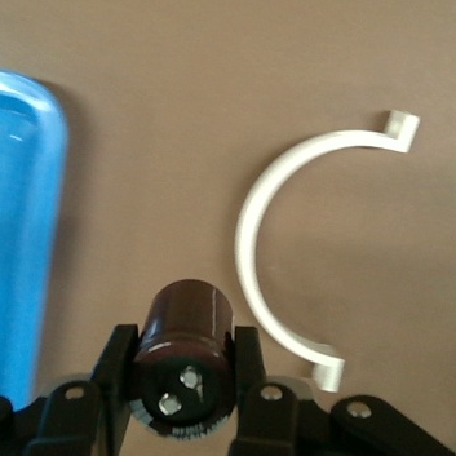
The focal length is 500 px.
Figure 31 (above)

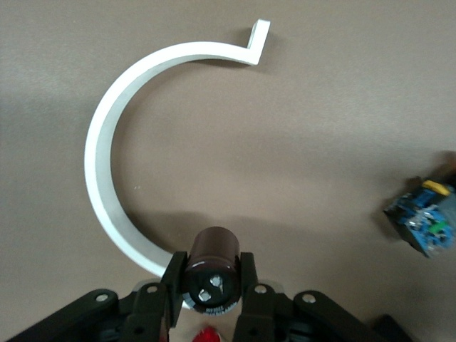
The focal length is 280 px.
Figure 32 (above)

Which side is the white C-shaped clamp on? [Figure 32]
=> Left.
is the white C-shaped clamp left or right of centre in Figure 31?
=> Right.
